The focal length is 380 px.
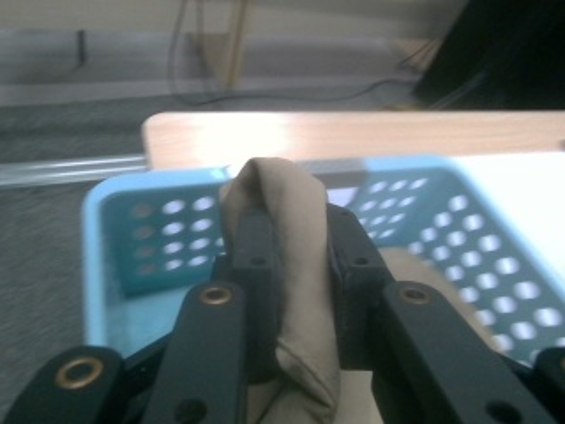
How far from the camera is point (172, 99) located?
139.2cm

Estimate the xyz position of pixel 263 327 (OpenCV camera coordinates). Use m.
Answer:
(-0.004, 0.023, 0.077)

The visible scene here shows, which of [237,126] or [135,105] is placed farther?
[135,105]

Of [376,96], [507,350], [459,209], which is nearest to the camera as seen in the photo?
[507,350]

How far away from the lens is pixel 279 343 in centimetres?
7.9

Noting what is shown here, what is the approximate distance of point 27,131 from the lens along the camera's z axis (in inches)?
43.94

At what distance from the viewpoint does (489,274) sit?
0.219 metres

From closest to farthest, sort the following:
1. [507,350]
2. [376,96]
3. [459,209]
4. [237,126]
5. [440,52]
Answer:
[507,350] < [459,209] < [237,126] < [440,52] < [376,96]

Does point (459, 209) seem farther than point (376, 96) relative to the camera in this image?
No

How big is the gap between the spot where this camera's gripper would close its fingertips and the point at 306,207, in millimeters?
20

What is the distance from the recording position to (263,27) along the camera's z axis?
1.405m

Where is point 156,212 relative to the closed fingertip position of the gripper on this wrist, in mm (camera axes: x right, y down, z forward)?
(-63, -7, 67)

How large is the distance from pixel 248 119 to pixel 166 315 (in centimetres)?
23.1

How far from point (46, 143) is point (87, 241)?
1175 mm

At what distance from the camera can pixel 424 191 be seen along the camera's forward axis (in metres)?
0.245

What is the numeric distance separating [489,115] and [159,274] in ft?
1.643

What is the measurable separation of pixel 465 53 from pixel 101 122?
4.326 ft

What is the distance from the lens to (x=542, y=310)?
19.6 centimetres

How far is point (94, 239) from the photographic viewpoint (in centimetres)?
14.4

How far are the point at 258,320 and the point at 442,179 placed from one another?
196mm

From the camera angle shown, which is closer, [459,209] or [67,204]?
[459,209]

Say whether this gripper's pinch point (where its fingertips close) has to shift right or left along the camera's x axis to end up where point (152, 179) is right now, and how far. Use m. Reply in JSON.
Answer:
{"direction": "left", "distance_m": 0.061}

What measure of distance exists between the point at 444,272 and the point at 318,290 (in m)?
0.187

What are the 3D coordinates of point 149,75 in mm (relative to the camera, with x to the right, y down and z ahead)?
(-518, -530, 1450)

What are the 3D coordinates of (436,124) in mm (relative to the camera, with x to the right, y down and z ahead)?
(187, -107, 480)

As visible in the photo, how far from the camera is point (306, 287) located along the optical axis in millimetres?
85

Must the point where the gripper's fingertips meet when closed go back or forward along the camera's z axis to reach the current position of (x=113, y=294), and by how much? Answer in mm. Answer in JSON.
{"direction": "forward", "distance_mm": 51}
